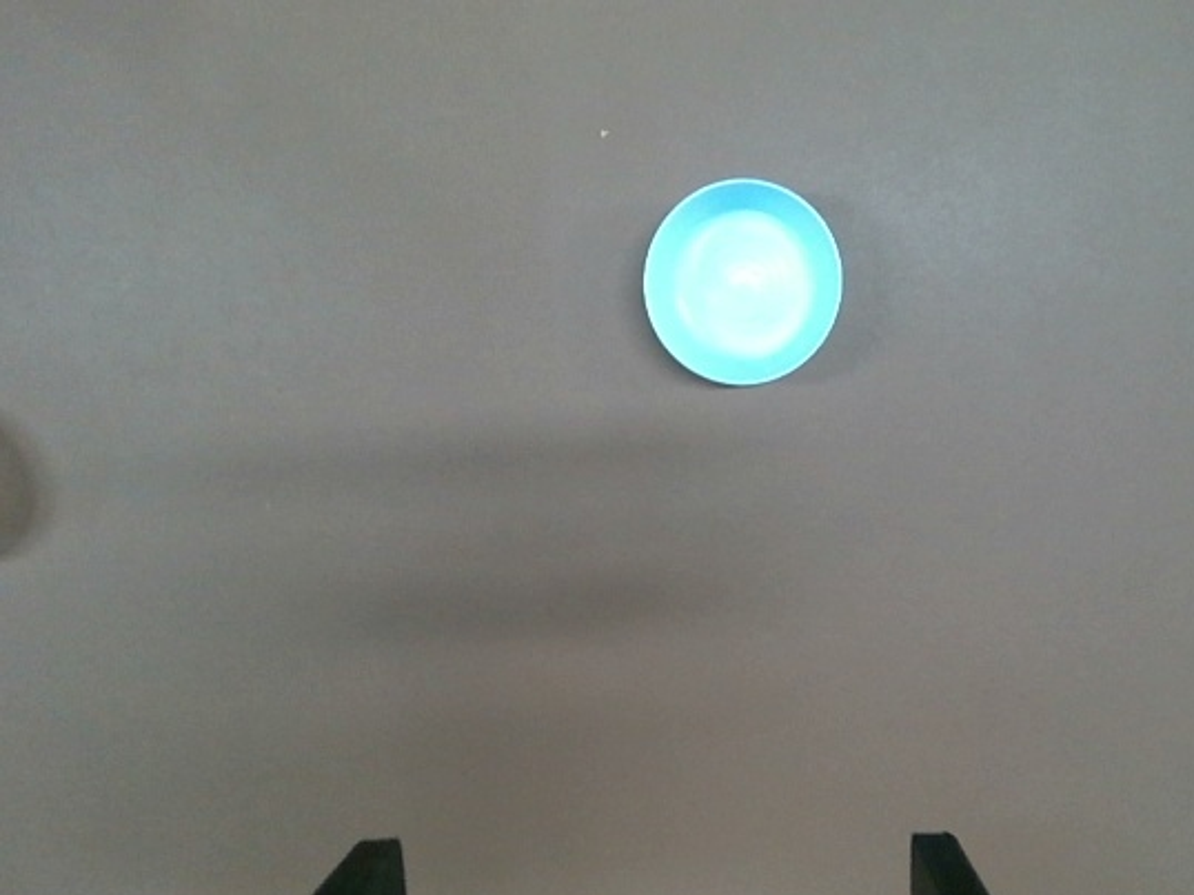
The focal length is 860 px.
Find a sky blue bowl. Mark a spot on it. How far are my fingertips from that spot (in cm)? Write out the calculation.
Where the fingertips would meet: at (659, 849), depth ≈ 16.4 cm
Sky blue bowl: at (742, 260), depth ≈ 54.6 cm
Ahead = object depth - fingertip depth = 54.6 - 16.4 = 38.2 cm
Right of the fingertips ≈ 2.8 cm
Down from the fingertips ≈ -23.5 cm
Straight-line distance = sqrt(ahead^2 + right^2 + down^2) = sqrt(38.2^2 + 2.8^2 + (-23.5)^2) = 44.9 cm
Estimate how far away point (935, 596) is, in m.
0.599
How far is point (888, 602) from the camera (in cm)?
60.1
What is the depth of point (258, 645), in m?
0.626
